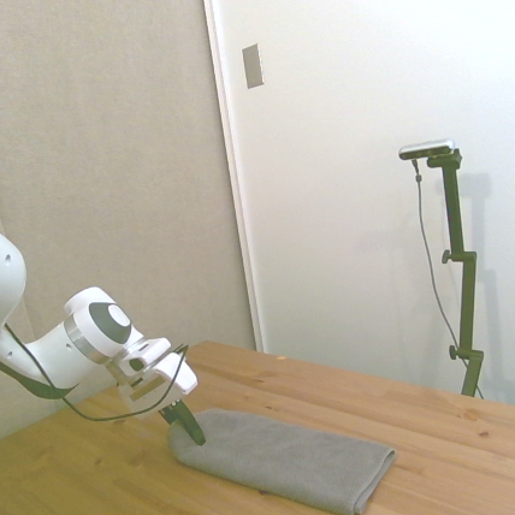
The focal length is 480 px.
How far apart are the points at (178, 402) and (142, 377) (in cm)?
8.2
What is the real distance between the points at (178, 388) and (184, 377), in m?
0.020
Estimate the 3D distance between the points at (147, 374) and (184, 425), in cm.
12.4
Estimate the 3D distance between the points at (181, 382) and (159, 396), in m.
0.077
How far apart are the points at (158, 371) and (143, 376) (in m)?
0.041
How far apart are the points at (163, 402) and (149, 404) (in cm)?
4.2
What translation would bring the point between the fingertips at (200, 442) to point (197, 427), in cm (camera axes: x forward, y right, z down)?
-1.0, -0.3, -3.0
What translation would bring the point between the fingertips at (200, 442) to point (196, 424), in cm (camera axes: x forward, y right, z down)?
-1.0, -0.5, -3.7
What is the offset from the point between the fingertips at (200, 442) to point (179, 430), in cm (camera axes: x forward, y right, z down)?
-0.5, -3.7, -2.4
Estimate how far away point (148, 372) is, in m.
0.821
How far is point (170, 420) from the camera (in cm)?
89.1
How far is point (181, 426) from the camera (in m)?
0.891
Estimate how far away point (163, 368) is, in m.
0.805
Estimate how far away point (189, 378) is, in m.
0.821
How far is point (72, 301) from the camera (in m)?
0.824
